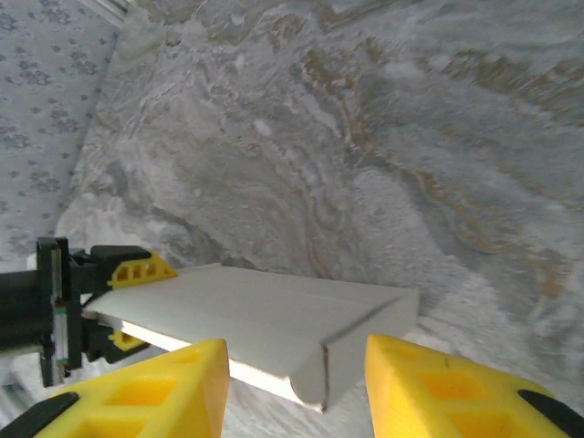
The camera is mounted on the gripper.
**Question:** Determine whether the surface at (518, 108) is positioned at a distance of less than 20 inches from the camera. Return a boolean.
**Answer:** true

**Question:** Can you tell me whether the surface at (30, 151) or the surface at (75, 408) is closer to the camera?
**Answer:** surface at (75, 408)

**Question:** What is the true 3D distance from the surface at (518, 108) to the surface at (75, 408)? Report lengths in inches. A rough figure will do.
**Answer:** 12

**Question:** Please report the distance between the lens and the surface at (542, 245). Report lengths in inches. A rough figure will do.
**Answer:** 9

